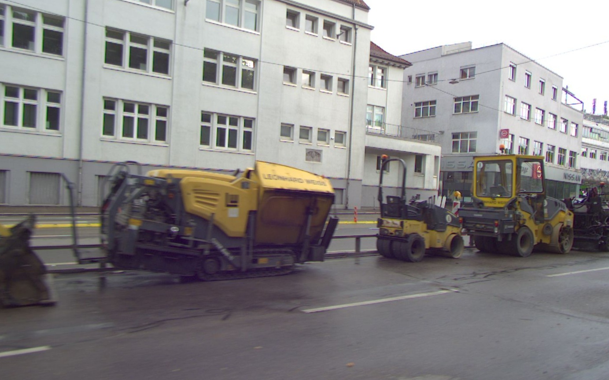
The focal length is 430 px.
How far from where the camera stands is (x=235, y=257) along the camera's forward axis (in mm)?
7491

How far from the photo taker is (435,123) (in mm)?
51551

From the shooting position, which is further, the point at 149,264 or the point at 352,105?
the point at 352,105

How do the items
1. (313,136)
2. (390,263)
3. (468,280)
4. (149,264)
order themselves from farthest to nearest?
(313,136) → (390,263) → (468,280) → (149,264)

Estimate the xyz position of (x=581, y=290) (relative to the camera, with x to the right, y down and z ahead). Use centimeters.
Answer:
(453, 158, 735)

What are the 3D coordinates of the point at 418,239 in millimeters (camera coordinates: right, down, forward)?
(2687, 1113, 10388)

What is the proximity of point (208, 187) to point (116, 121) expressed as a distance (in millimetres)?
19348

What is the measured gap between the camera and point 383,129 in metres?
42.7

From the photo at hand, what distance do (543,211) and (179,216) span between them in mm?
10697

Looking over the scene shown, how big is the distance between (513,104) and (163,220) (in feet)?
167

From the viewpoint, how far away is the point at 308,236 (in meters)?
8.58

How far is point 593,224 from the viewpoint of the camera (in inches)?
541

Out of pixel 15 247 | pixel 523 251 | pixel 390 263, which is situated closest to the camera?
pixel 15 247

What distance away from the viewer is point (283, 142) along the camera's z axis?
29837mm

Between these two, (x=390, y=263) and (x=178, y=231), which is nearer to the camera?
(x=178, y=231)

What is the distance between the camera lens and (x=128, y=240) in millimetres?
6461

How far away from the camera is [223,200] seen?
23.6 feet

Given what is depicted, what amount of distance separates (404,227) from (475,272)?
6.61 feet

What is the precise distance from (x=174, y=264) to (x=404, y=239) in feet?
18.0

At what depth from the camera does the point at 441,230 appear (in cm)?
1112

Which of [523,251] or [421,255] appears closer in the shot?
[421,255]

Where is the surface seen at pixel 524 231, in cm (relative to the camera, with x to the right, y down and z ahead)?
(593, 107, 1206)

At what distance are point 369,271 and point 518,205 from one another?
19.3ft
